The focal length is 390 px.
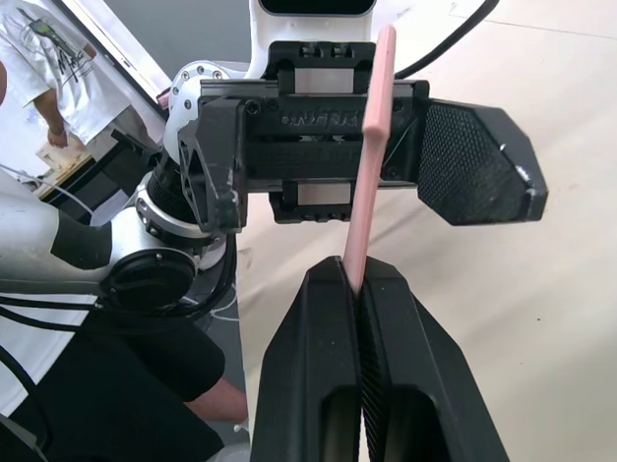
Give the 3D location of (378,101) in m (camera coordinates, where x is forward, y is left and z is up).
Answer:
(0.072, -0.013, 0.024)

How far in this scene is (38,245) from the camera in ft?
0.851

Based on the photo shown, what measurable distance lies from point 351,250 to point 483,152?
37 mm

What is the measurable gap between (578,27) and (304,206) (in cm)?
34.6

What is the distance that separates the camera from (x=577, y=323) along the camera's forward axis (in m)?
0.182

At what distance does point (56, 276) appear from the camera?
0.876ft

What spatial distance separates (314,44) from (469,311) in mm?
164

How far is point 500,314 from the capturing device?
206 mm

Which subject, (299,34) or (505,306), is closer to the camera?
(299,34)

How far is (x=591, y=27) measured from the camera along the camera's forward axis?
1.057 ft

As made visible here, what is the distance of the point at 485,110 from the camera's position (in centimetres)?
9.0

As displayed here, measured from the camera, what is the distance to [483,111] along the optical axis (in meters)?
0.090

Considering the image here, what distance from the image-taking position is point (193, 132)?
0.365ft

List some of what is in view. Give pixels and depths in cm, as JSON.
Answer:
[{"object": "pink strap", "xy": [373, 160], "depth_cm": 7.2}]

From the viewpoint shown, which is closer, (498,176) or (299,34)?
(498,176)

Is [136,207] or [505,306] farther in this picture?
[136,207]

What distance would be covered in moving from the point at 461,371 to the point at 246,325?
0.284m

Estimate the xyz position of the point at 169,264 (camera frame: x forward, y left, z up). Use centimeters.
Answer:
(28.3, 10.1, -2.5)
